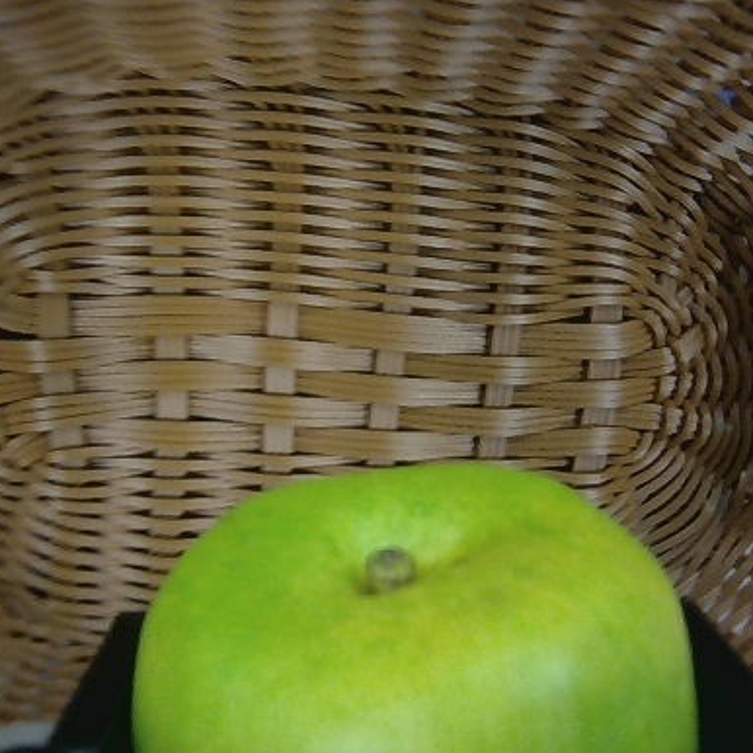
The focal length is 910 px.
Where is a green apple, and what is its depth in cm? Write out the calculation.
Pixel: (435, 621)
Opposite edges: (147, 620), (681, 620)
Size in the image = 681 - 147 = 534 px
True size ~ 8.5 cm
Distance = focal length * true size / size in the image = 910 * 8.5 / 534 = 14.5 cm
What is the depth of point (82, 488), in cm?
25.4
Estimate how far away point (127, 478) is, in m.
0.256
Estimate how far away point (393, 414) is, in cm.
26.8
